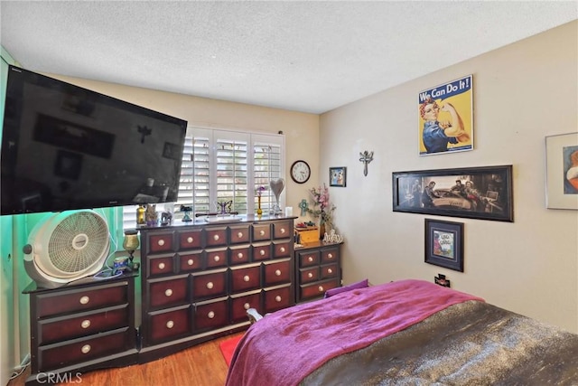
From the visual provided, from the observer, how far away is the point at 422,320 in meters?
1.48

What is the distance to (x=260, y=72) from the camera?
8.06ft

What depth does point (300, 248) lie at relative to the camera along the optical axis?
3.24 meters

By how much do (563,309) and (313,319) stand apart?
1734 mm

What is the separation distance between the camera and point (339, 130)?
362cm

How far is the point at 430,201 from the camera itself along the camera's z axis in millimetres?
2537

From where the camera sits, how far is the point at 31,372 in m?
1.99

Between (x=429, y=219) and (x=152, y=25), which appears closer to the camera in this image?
(x=152, y=25)

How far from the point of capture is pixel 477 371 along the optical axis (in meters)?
1.10

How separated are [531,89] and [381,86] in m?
1.28

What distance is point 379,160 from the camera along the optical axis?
3.05 meters

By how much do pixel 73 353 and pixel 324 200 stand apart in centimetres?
305

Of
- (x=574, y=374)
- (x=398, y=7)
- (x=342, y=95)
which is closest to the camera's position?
(x=574, y=374)

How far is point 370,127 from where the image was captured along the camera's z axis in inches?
124

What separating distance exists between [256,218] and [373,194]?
4.63 feet

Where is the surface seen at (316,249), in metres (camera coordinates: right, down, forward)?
(0.35, 0.71, 3.33)

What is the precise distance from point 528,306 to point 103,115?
3403 millimetres

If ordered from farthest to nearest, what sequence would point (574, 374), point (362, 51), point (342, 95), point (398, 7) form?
1. point (342, 95)
2. point (362, 51)
3. point (398, 7)
4. point (574, 374)

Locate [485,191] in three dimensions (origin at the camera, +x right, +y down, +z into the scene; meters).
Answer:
(1.61, -0.01, 2.15)

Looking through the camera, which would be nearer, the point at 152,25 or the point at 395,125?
the point at 152,25

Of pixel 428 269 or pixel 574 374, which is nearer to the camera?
pixel 574 374

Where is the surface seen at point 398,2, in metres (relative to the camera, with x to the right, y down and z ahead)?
(0.64, -1.11, 1.52)

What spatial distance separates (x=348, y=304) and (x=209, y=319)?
5.14 feet
